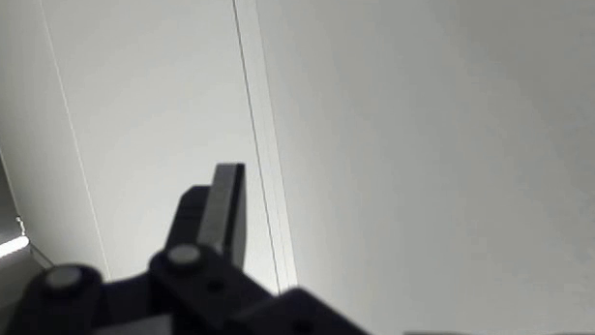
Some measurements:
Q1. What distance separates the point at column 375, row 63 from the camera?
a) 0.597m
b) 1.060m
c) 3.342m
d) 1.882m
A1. a)

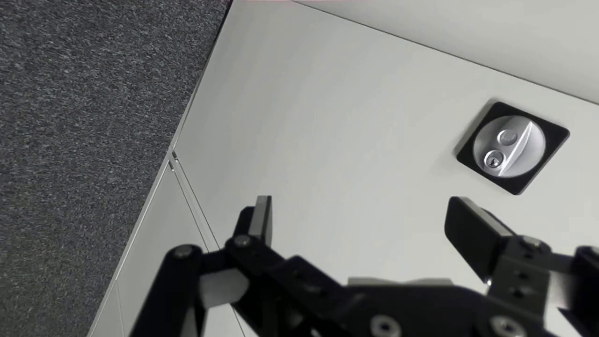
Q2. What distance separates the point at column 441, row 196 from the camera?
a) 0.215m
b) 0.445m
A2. b)

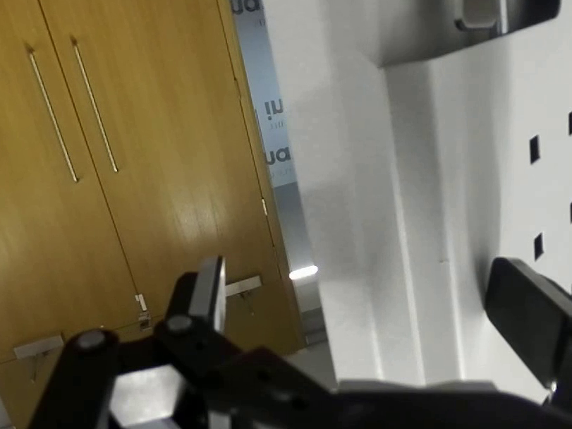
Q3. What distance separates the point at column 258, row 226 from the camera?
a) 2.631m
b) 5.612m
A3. a)

